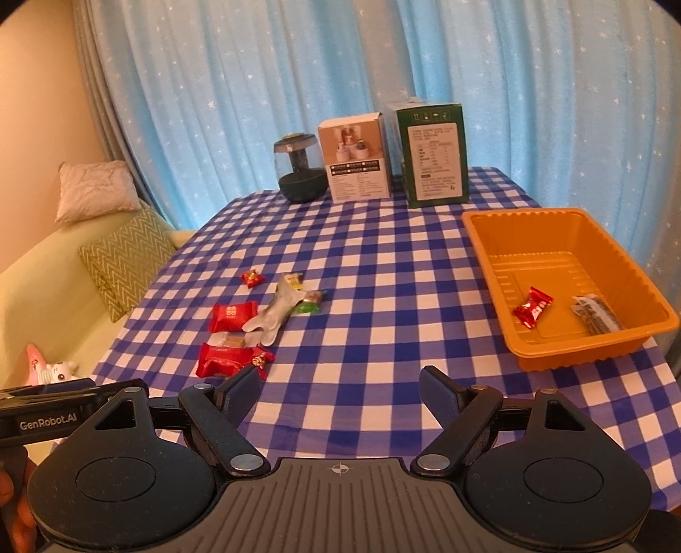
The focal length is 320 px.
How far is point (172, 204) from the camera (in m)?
1.418
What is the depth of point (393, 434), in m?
0.264
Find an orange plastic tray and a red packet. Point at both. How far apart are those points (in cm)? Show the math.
Orange plastic tray: pixel (559, 252), depth ≈ 41.2 cm
Red packet: pixel (228, 317), depth ≈ 41.4 cm
Gap in the image plane ≈ 50.5 cm
Depth gap = 41.4 - 41.2 = 0.2 cm
Straight-line distance = √(gap in the image plane² + depth gap²) = √(50.5² + 0.2²) = 50.5 cm
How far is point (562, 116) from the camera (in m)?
0.609
